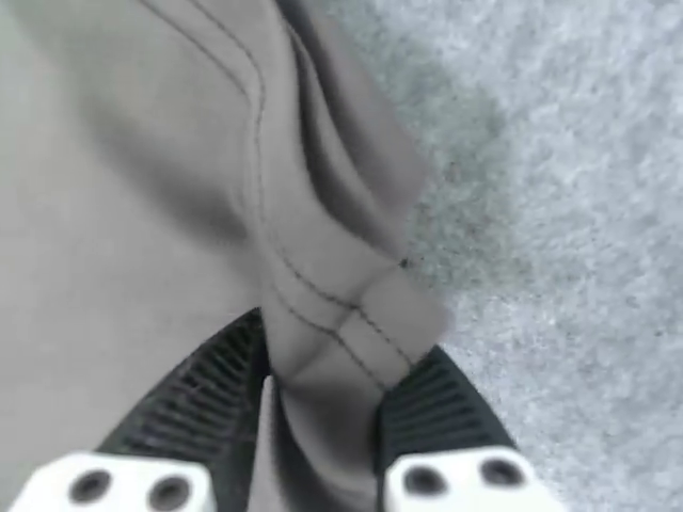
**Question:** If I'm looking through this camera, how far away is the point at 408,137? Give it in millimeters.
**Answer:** 101 millimeters

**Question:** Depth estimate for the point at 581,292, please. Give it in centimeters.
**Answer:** 11.0 centimeters

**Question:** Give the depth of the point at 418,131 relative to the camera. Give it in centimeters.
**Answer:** 10.1 centimeters

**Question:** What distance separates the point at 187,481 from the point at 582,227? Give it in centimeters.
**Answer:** 9.1 centimeters

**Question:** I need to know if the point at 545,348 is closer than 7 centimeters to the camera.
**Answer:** Nope

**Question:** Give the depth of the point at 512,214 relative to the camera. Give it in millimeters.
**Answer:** 105 millimeters

